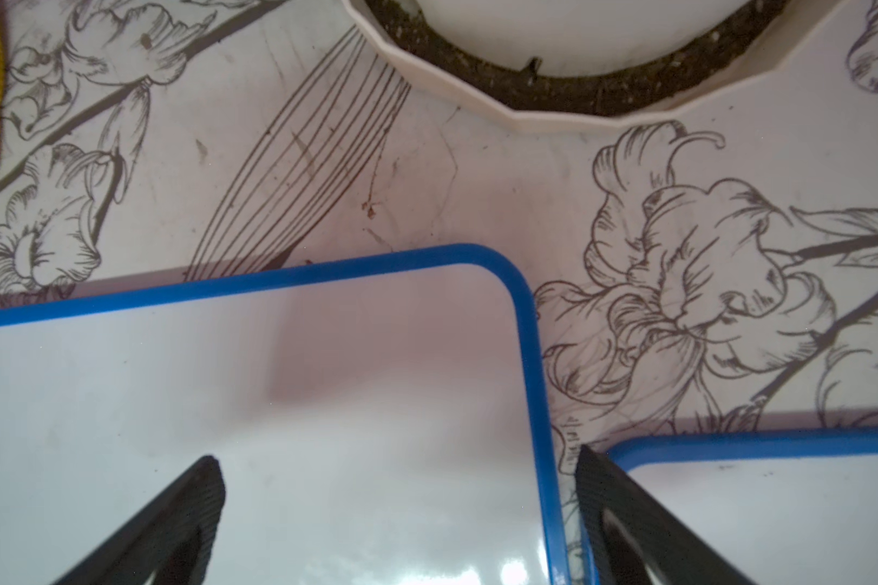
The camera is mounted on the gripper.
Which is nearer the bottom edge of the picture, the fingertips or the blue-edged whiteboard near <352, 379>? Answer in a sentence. The fingertips are nearer the bottom of the picture than the blue-edged whiteboard near <352, 379>.
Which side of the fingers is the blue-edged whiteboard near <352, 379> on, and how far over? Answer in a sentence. Centering the tool tip on the blue-edged whiteboard near <352, 379> calls for a sideways translation of 1.6 cm left.
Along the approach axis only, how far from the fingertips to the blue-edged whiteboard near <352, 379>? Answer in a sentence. The blue-edged whiteboard near <352, 379> lies ahead of the gripper tips, along the gripper axis, by 2.8 cm.
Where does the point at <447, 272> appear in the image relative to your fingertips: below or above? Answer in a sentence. The point at <447, 272> appears above the fingertips in the image.
